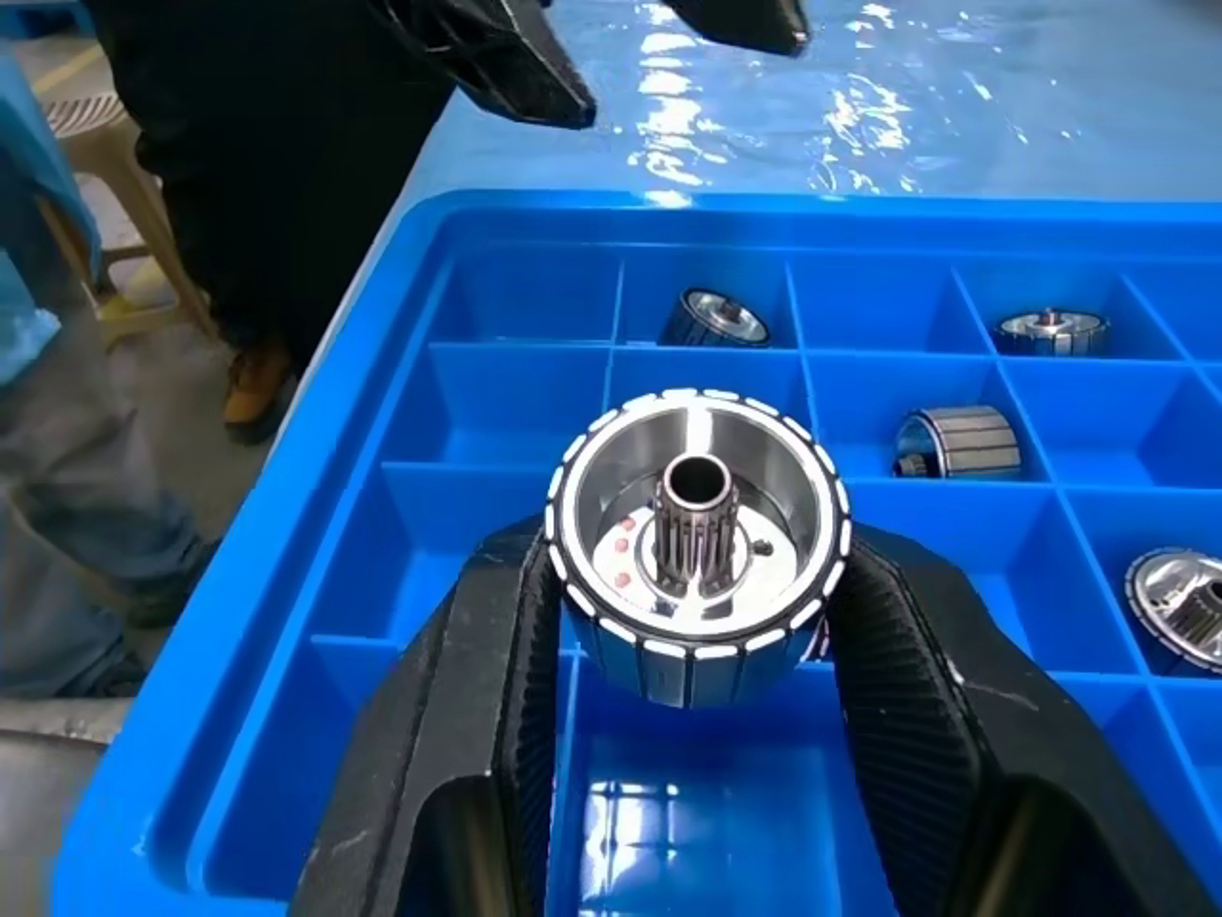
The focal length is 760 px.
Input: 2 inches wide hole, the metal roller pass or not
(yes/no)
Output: Yes.
